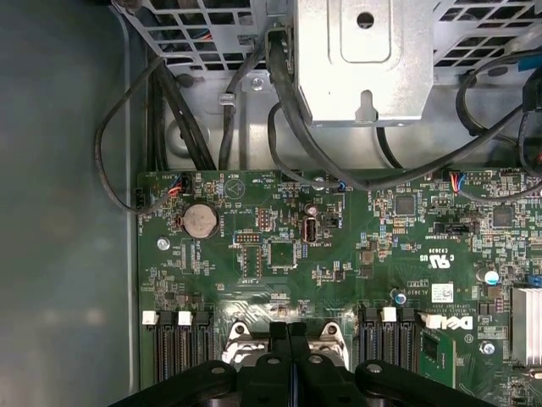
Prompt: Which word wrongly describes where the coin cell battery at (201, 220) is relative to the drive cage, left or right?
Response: right

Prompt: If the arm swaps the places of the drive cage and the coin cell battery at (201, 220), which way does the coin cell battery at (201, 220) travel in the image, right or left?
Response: right

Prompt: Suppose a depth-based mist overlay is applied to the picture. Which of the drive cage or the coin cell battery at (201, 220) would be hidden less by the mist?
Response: the drive cage

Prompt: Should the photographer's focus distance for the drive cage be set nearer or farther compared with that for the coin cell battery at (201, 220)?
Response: nearer

